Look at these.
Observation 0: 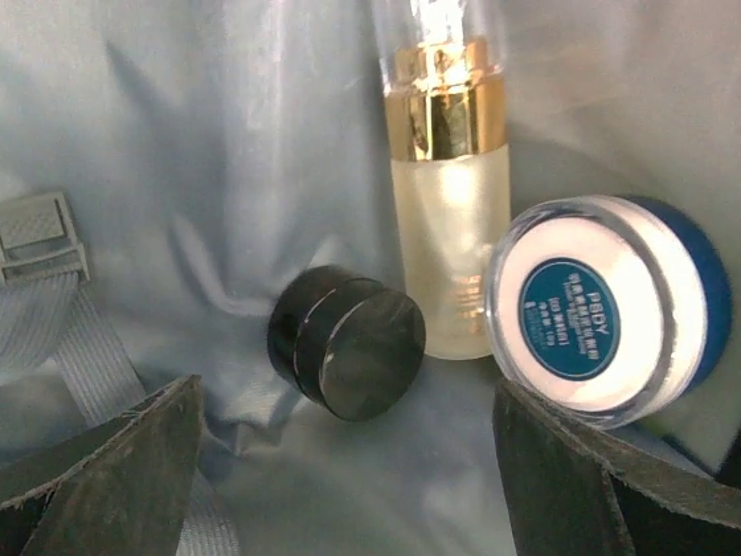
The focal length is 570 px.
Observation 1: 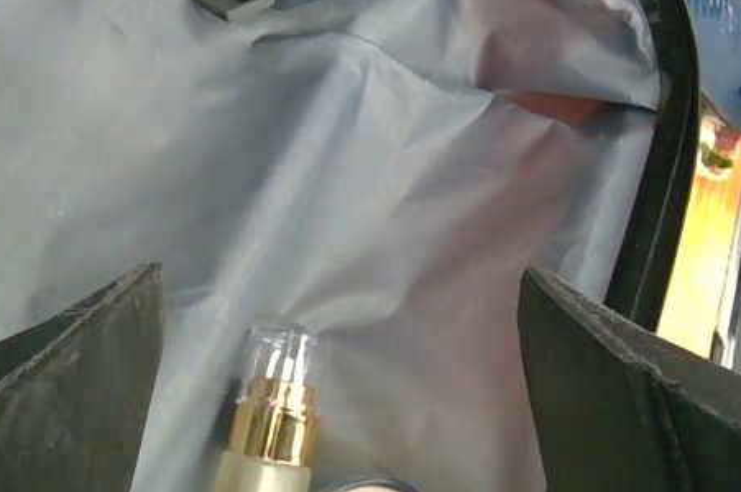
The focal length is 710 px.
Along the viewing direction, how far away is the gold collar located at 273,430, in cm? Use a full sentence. The gold collar located at 273,430 is at a depth of 28 cm.
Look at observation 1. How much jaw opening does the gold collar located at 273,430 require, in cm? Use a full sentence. For the gold collar located at 273,430, the width is 3 cm.
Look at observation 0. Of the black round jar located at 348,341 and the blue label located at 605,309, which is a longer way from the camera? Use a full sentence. Between the black round jar located at 348,341 and the blue label located at 605,309, the greater distance from the camera belongs to the black round jar.
